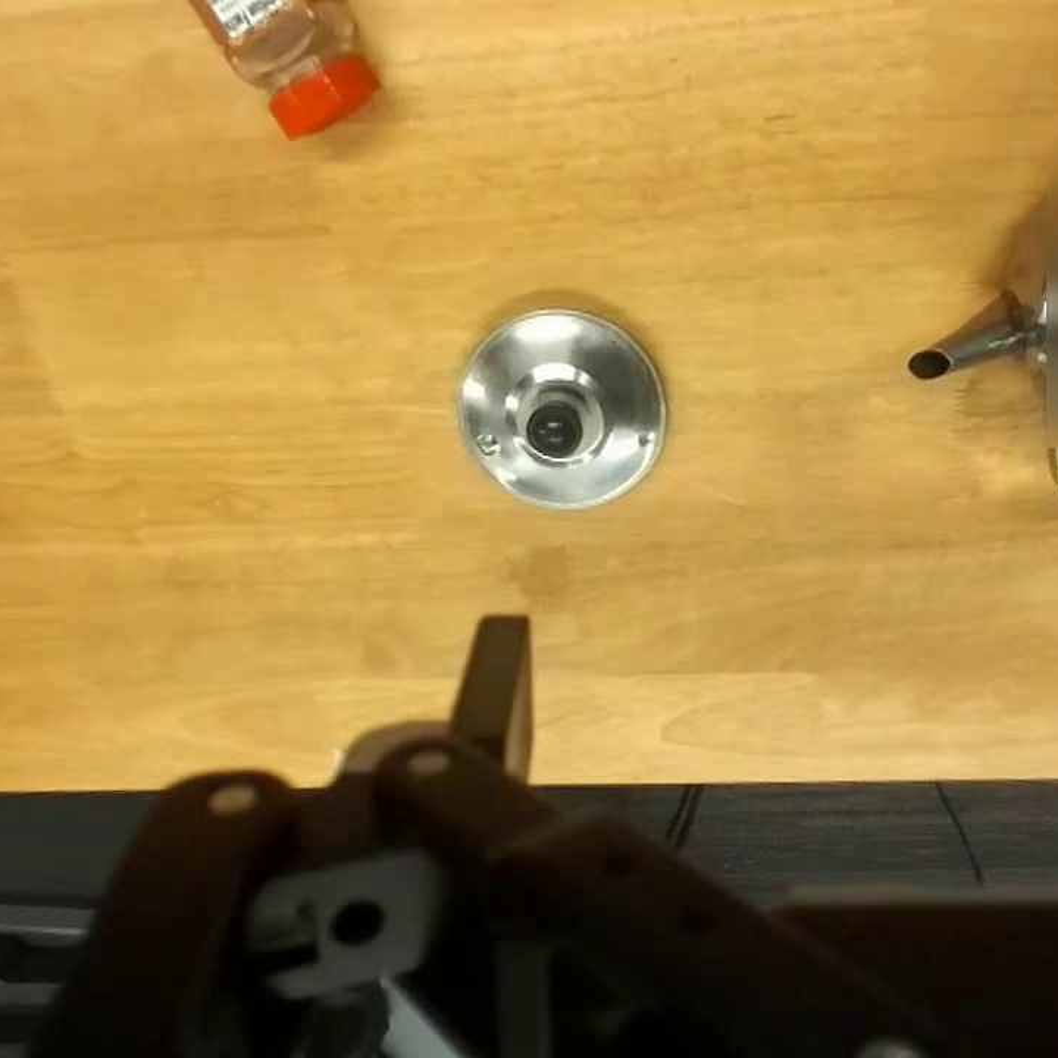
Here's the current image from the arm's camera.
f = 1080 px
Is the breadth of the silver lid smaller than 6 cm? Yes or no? No.
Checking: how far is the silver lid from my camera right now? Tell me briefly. Maybe 48.0 cm.
